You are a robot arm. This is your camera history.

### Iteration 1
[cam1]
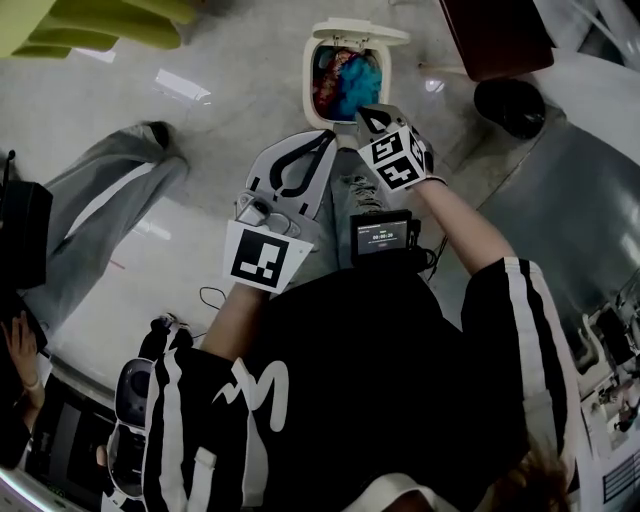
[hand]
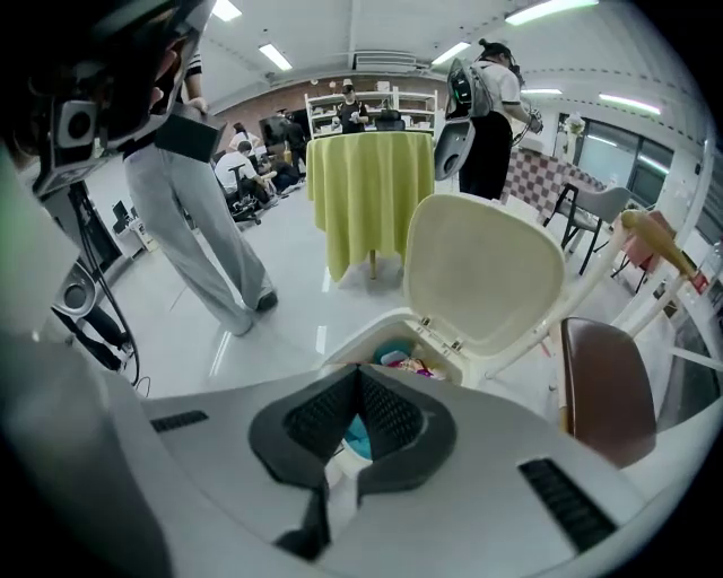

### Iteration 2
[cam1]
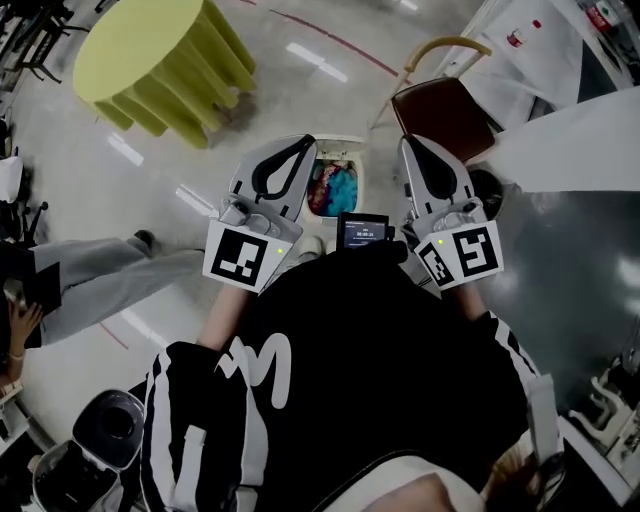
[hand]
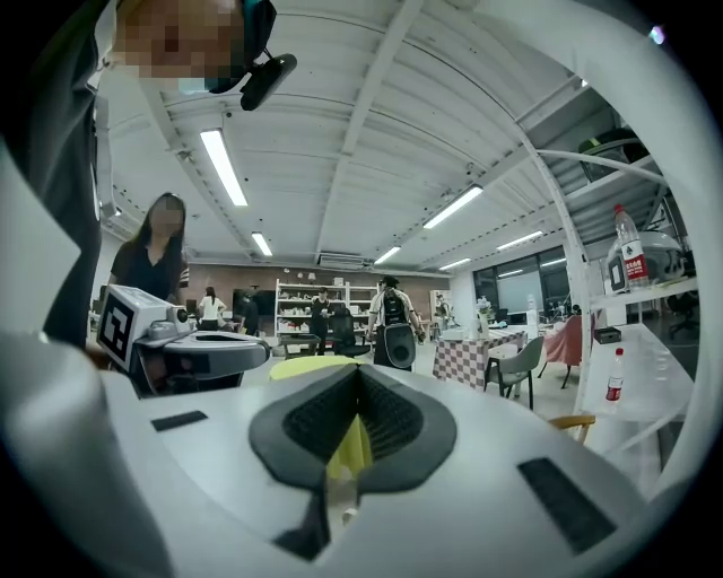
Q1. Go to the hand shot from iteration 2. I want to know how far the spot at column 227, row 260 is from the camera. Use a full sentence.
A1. From the lens, the spot at column 227, row 260 is about 433.2 centimeters away.

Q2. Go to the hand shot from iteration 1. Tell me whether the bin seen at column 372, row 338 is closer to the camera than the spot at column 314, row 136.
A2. yes

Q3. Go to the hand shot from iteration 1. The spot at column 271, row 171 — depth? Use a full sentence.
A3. The spot at column 271, row 171 sits 251.5 centimeters from the camera.

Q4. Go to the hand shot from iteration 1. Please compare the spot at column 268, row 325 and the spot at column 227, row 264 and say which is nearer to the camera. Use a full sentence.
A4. The spot at column 268, row 325 and the spot at column 227, row 264 differ in depth, and the closer of them is the spot at column 227, row 264.

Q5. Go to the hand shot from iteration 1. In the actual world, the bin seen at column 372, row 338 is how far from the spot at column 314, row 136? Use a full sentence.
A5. The spot at column 314, row 136 lies at a distance from the bin seen at column 372, row 338 of about 487.2 centimeters.

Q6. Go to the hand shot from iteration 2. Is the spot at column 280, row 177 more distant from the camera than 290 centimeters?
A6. no

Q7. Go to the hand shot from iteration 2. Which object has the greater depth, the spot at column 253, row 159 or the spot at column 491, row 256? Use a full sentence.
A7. From the camera's viewpoint, the farther of the spot at column 253, row 159 and the spot at column 491, row 256 is the spot at column 491, row 256.

